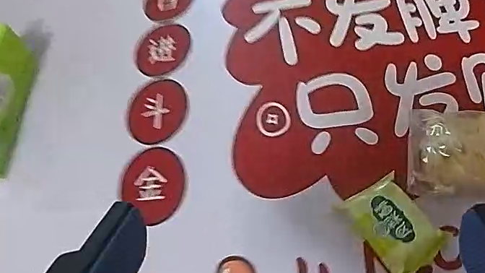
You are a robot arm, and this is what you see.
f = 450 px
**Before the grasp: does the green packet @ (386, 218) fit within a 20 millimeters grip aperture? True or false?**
False.

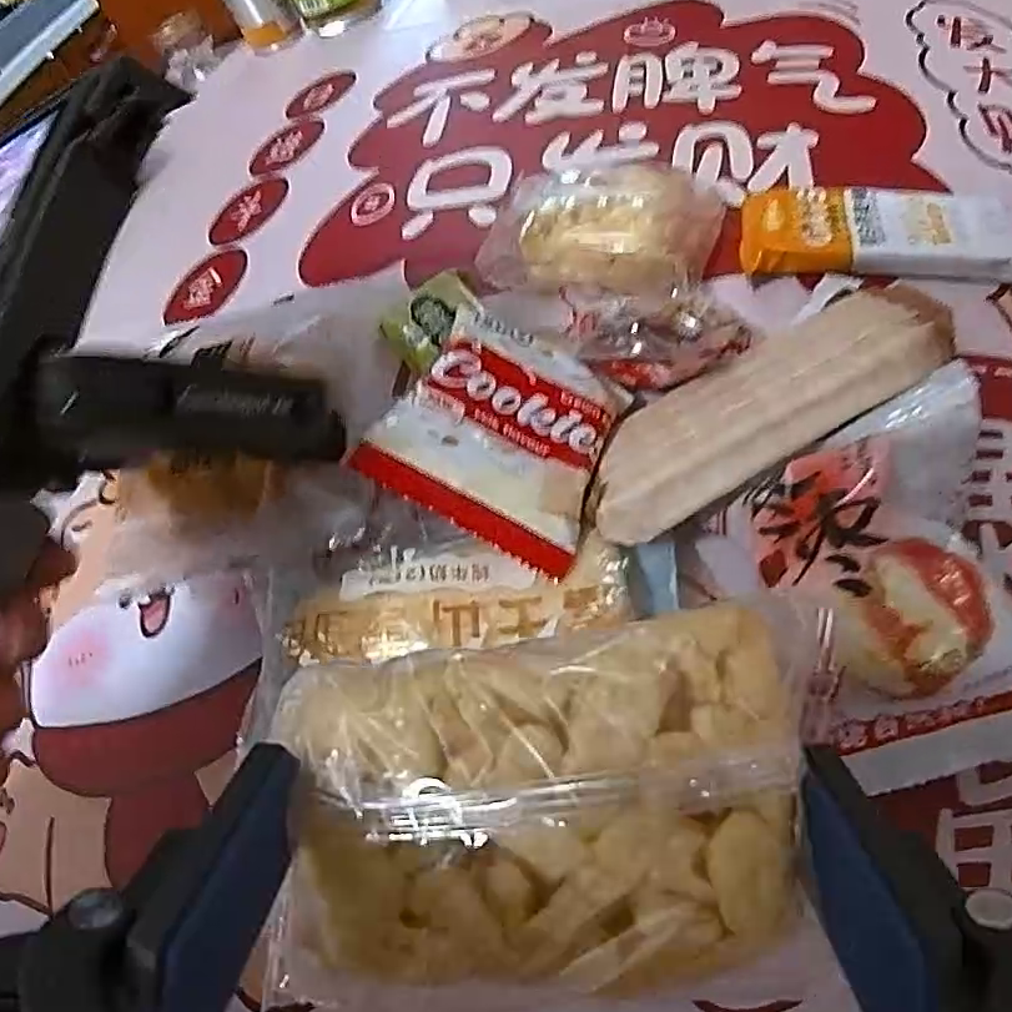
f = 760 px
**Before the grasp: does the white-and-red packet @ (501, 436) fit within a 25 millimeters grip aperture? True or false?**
False.

